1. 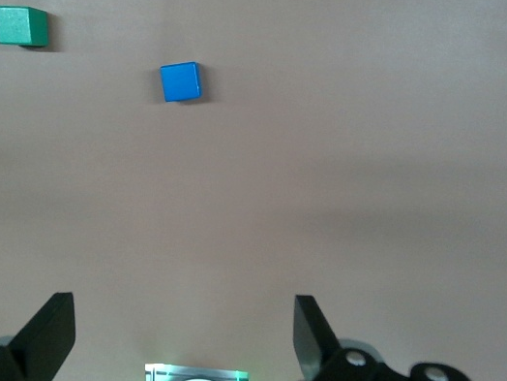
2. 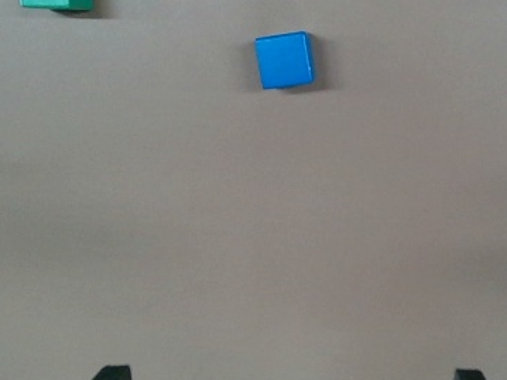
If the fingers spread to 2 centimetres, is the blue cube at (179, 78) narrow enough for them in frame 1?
No.
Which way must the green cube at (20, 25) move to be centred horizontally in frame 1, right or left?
right
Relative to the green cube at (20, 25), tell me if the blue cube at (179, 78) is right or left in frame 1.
right
